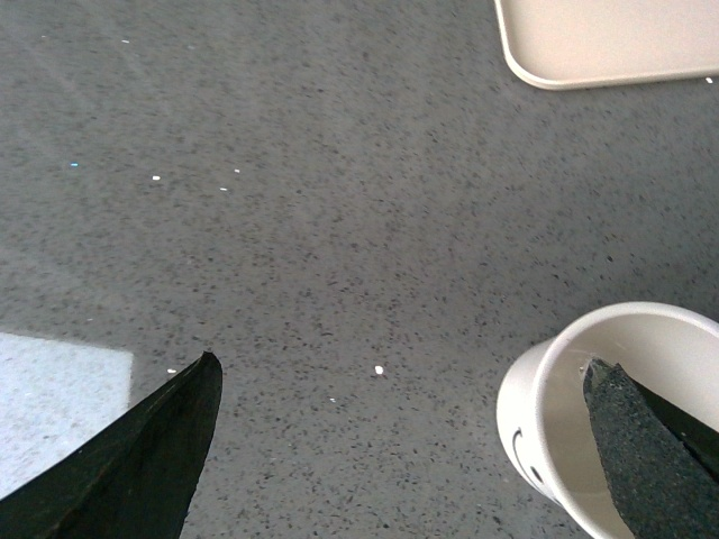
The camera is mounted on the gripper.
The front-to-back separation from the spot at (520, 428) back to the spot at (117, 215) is 11.4 centimetres.
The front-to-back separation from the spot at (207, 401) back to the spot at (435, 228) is 18.9 centimetres.
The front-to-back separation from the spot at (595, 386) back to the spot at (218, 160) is 21.3 centimetres.
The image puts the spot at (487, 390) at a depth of 25.2 centimetres.
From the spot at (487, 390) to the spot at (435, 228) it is 10.1 centimetres.
